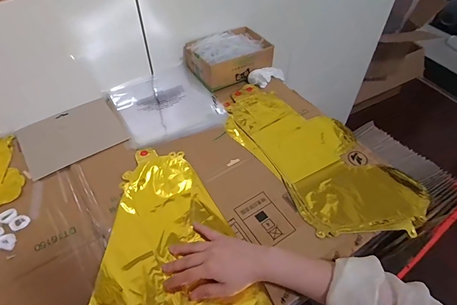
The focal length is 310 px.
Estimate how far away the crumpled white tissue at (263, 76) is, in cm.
76.7
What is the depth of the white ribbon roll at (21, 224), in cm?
51.0
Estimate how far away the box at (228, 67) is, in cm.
77.0
